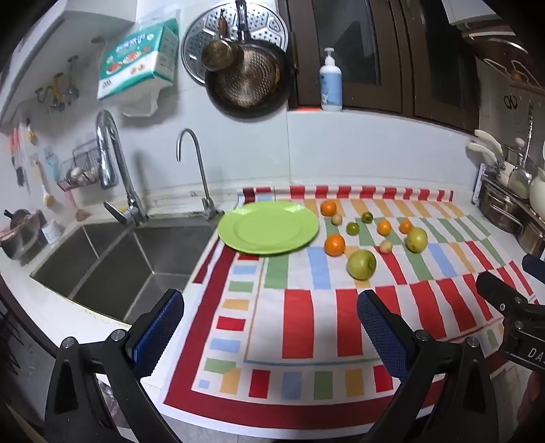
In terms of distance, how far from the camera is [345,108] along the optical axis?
50.5 cm

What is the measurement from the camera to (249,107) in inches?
17.87

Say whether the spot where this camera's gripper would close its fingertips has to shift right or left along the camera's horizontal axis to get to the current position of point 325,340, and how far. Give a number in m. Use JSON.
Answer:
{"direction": "right", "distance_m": 0.072}

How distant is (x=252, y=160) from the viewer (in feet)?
1.862

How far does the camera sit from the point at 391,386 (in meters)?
0.164

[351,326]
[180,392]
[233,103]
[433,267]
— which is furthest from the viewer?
[233,103]

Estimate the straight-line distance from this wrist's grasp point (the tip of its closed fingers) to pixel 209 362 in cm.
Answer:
17.9

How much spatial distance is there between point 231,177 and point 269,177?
4.40 inches

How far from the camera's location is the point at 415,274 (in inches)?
12.06

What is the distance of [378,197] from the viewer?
22.03 inches

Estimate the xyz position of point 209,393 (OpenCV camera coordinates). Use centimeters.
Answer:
(-7.1, 19.1, 18.6)

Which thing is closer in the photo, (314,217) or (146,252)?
(314,217)

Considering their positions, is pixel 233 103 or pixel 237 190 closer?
pixel 233 103

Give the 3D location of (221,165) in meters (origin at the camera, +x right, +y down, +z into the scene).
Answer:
(-0.141, -0.196, 0.583)

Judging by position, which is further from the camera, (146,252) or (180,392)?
(146,252)

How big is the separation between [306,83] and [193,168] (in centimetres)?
42.6

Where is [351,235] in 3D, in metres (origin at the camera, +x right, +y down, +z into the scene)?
(0.174, 0.009, 0.422)

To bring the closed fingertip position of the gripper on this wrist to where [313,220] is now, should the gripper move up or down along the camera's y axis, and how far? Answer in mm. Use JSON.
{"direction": "up", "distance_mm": 58}

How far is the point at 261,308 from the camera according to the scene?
29.4 cm

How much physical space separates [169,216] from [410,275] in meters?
0.657

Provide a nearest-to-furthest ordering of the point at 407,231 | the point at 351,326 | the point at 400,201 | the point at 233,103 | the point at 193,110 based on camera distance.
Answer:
the point at 351,326, the point at 407,231, the point at 233,103, the point at 193,110, the point at 400,201

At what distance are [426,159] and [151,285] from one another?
3.284ft

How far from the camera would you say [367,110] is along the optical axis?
1.639 ft

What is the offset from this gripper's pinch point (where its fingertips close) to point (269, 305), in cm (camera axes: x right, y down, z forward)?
(0.0, 7.4, 16.6)

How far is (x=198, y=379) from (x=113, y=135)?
2.062 feet

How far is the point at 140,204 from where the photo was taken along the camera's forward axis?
1.914ft

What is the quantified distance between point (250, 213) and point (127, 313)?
0.505 m
